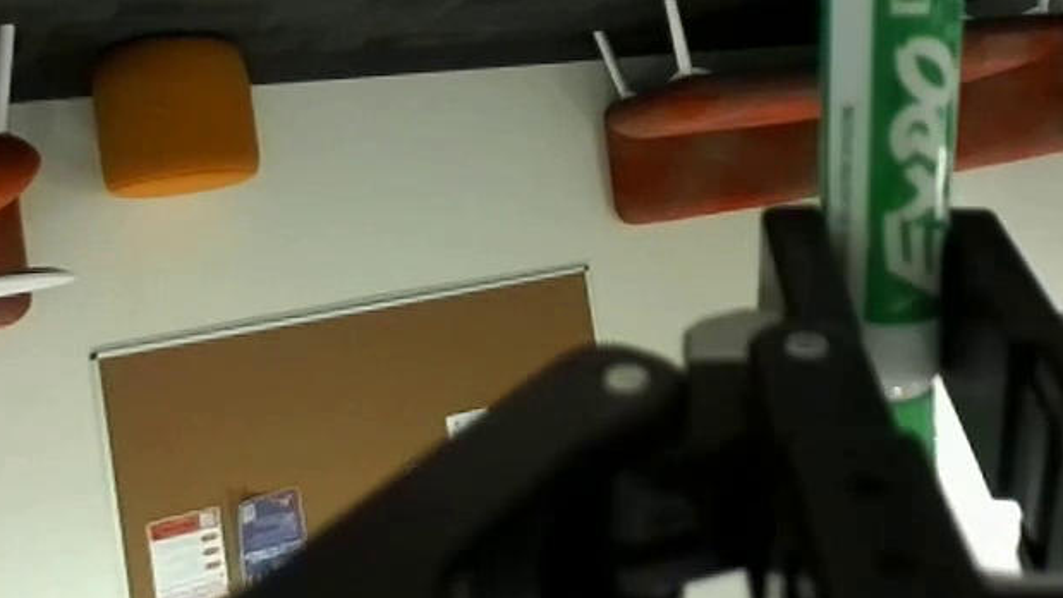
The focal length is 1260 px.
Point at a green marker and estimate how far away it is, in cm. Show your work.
Location: (897, 50)
Opposite edges: (823, 64), (959, 70)
Span in pixels = sqrt((959 - 823)**2 + (70 - 64)**2) = 136 px
Actual span ~ 1.6 cm
Distance from the camera = focal length * actual span / span in pixels = 1260 * 1.6 / 136 = 14.8 cm
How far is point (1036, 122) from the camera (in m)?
4.505
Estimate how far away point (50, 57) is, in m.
3.717
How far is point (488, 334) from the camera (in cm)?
451.4
